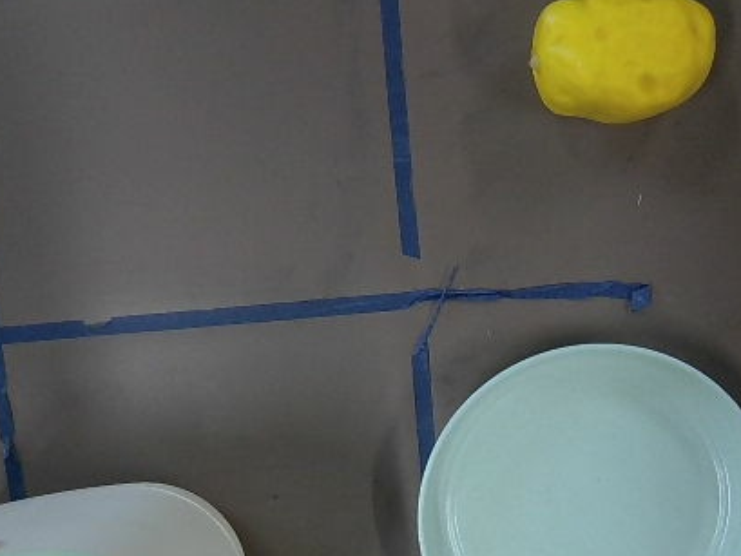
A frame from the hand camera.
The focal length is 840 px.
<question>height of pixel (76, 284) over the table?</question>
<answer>about 0.0in</answer>
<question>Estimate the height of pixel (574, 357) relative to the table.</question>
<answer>about 0.7in</answer>
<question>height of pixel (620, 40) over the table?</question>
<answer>about 2.1in</answer>
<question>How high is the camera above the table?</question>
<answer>about 18.8in</answer>
